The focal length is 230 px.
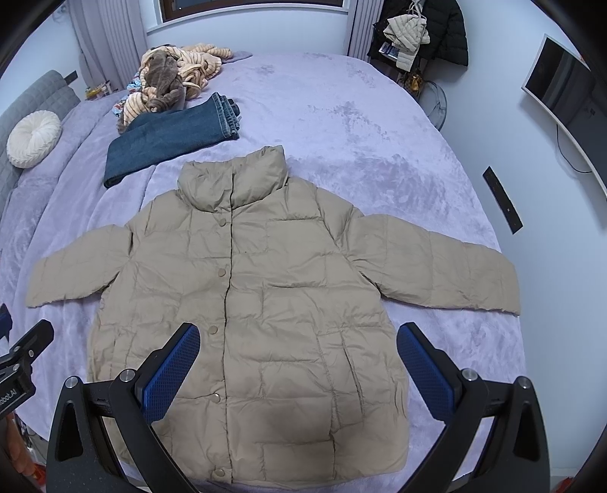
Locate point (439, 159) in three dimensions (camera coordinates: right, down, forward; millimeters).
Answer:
(374, -261, 490)

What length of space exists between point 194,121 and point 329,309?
23.00 inches

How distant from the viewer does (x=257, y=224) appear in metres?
0.39

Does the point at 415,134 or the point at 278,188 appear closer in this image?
the point at 278,188

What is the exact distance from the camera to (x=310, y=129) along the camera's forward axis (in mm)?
545

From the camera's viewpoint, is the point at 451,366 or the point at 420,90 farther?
the point at 420,90

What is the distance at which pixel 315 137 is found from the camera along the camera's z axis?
1.736 feet

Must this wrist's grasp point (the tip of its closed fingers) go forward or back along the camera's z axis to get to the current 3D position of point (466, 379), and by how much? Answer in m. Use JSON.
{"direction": "back", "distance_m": 0.071}

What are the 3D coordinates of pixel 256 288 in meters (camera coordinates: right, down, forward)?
(-0.058, 0.043, 0.339)

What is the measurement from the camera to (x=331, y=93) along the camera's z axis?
0.65m

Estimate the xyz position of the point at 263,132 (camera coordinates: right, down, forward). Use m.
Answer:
(-0.085, -0.322, 0.532)

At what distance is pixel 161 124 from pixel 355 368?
74.2 centimetres

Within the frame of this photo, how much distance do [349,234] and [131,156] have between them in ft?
1.94

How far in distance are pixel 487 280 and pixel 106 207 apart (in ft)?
2.78

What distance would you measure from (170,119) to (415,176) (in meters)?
0.67

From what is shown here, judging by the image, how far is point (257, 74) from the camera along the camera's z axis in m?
0.71

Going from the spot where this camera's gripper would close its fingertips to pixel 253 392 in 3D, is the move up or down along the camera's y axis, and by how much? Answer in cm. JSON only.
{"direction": "down", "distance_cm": 13.5}

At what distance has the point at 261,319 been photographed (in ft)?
1.02

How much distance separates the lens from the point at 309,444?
22.9 centimetres

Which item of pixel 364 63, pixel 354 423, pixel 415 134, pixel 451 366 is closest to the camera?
pixel 451 366

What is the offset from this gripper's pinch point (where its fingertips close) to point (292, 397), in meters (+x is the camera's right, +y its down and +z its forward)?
(-0.006, 0.139, 0.132)

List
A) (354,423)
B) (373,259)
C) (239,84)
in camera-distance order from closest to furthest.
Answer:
(354,423)
(373,259)
(239,84)

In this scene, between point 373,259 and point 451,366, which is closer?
point 451,366

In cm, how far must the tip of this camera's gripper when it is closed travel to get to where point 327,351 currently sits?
19.1

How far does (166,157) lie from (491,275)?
783 mm

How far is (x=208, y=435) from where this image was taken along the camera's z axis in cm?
22.5

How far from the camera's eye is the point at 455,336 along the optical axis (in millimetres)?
311
